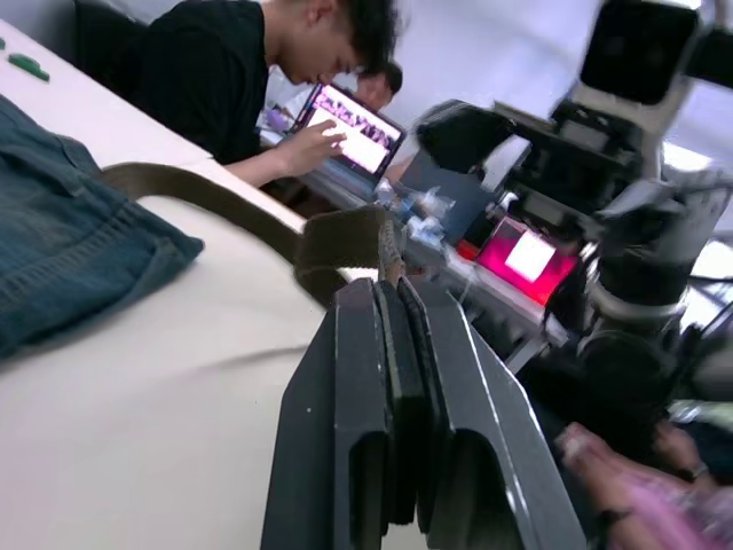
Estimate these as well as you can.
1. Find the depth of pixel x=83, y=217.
Pixel x=83, y=217 sits about 313 millimeters away.
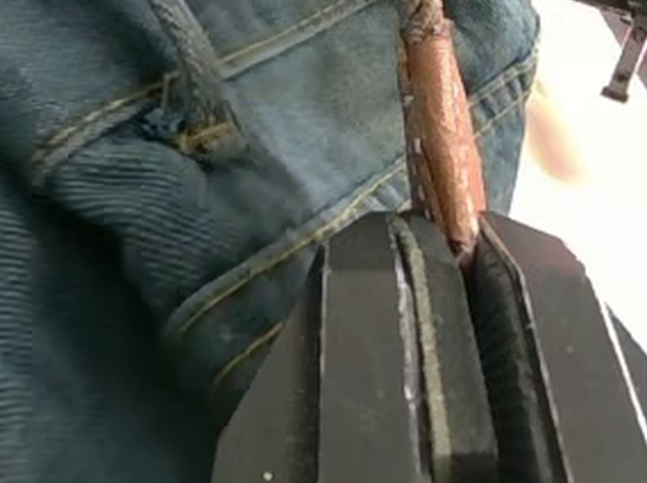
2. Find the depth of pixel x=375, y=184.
Pixel x=375, y=184 sits about 185 millimeters away.
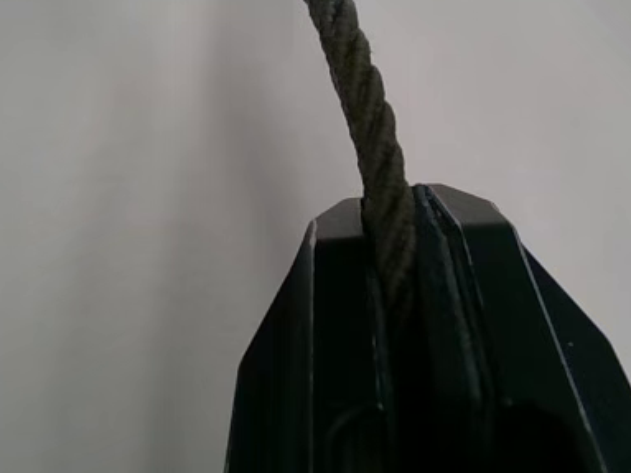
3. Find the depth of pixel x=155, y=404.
Pixel x=155, y=404 sits about 178 millimeters away.
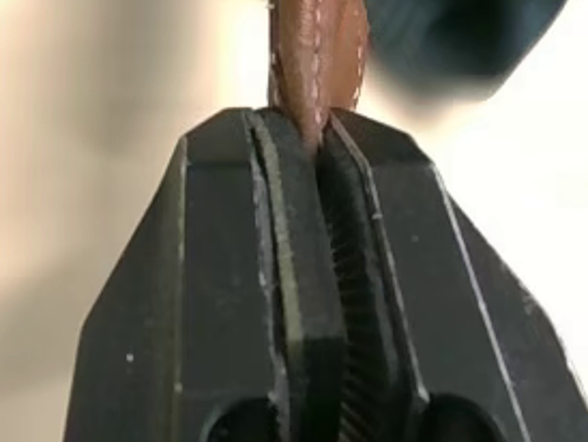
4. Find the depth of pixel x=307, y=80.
Pixel x=307, y=80 sits about 87 millimeters away.
